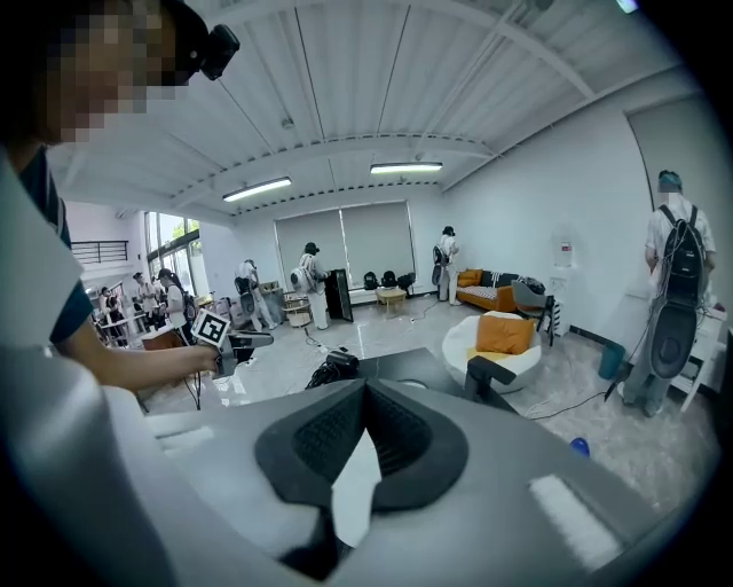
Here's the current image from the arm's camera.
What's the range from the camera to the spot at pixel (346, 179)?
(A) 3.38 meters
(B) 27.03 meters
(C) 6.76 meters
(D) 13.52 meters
A
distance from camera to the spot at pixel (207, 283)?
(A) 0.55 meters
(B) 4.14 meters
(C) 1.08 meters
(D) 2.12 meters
B
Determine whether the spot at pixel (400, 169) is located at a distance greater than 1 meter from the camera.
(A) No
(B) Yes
B
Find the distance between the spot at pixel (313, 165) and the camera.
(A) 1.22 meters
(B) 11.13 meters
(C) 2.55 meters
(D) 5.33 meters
C
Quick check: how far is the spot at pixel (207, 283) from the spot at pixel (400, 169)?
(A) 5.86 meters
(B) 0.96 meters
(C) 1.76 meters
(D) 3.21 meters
A
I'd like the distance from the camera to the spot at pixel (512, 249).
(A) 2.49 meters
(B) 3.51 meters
A
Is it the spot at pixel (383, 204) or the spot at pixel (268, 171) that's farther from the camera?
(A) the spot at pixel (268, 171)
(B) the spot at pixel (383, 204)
B
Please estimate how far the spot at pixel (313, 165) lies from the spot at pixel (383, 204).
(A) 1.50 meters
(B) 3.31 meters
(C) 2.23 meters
C
